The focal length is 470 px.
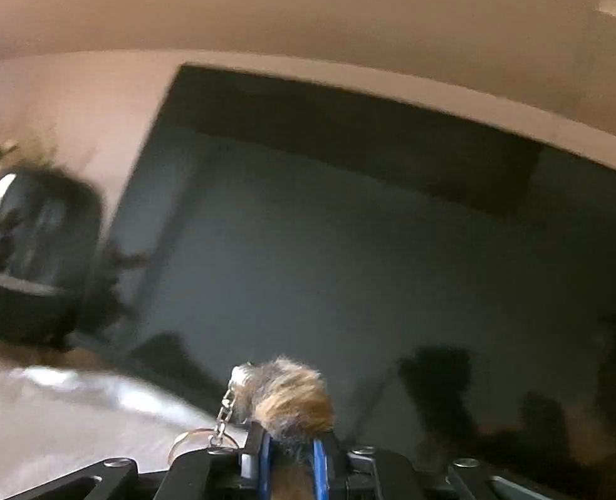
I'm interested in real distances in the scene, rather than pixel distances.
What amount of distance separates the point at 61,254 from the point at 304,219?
37.1 centimetres

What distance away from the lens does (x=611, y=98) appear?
46.8 cm

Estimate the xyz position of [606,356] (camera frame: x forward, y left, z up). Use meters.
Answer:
(0.413, -0.316, -0.100)

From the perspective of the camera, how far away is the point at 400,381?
0.473 meters

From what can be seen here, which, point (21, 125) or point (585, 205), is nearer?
point (585, 205)

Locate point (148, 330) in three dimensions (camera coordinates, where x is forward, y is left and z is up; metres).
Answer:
(0.565, 0.202, -0.099)

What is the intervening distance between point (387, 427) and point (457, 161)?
11.80 inches

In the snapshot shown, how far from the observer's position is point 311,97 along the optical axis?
0.562 meters

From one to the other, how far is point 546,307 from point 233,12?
1.891ft

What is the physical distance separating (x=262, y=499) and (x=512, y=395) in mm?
423

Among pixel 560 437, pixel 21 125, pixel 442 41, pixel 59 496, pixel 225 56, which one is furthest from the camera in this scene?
pixel 21 125

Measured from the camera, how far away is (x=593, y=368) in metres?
0.415

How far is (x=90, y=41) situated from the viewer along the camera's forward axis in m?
0.857

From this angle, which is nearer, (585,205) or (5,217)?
(585,205)

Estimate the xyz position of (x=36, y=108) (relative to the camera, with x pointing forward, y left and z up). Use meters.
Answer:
(0.951, 0.636, 0.361)

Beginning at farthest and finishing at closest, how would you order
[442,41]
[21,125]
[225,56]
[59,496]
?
[21,125] > [225,56] > [442,41] > [59,496]

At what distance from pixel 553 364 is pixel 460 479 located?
1.385 feet

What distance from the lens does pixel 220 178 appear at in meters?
0.572

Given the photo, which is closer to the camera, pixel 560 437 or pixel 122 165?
pixel 560 437

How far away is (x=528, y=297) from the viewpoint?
45.1 centimetres

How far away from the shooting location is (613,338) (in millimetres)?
414

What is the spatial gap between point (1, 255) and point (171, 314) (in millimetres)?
289

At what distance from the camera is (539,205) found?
46.7cm
